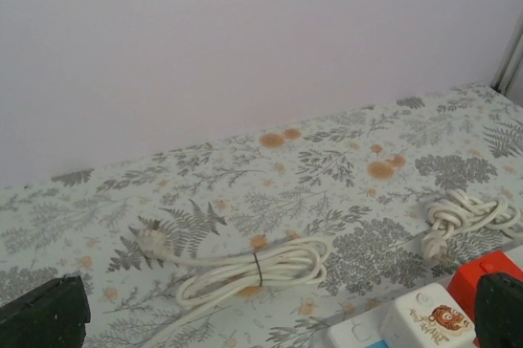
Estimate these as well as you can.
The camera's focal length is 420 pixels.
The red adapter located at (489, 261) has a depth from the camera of 16.1 inches.
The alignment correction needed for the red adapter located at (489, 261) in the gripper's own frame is 8.4 inches to the right and 8.0 inches down.
